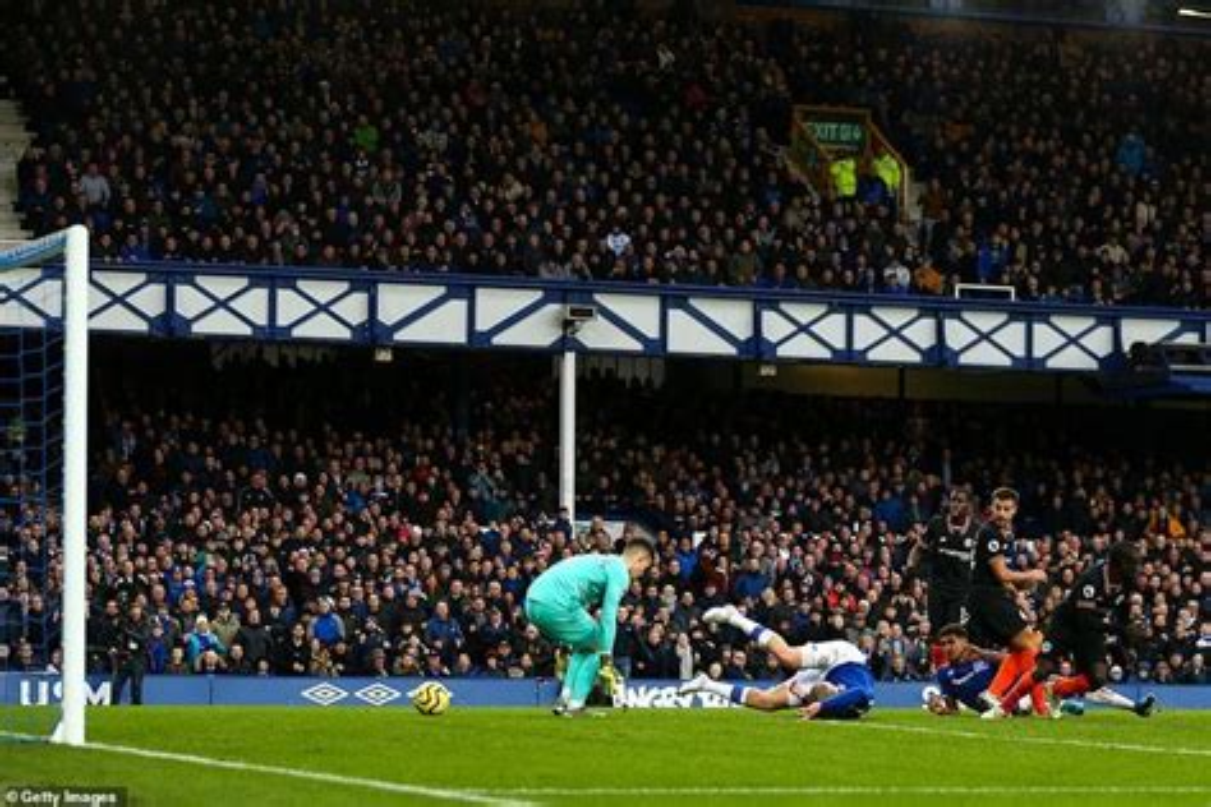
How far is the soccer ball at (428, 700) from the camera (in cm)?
2268.8
